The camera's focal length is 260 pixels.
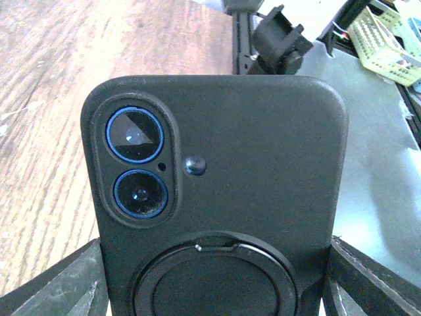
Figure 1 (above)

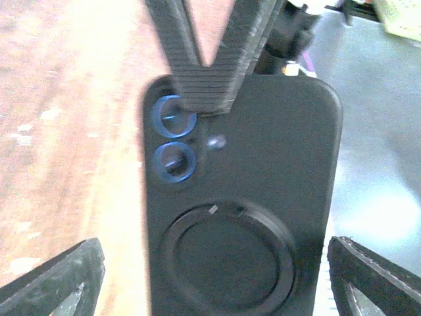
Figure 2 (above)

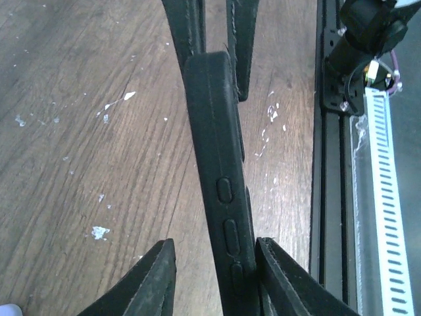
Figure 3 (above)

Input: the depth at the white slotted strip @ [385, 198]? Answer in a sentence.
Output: The depth is 14.3 inches.
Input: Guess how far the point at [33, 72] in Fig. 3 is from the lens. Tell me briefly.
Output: 15.3 inches from the camera.
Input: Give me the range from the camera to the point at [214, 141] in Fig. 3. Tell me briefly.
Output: Estimated at 2.5 inches.
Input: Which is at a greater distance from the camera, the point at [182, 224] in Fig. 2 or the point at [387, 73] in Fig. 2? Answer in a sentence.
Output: The point at [387, 73] in Fig. 2 sits farther back.
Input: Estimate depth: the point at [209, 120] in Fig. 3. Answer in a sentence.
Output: The depth is 2.5 inches.
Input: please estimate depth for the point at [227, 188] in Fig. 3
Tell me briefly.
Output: About 2.6 inches from the camera.
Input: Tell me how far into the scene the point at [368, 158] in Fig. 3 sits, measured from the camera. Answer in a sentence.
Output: The depth is 15.3 inches.
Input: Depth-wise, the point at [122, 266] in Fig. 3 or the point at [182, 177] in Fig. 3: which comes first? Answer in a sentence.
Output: That's the point at [122, 266] in Fig. 3.
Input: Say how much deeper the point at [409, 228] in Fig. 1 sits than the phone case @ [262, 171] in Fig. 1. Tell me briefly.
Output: Something like 16.0 inches.
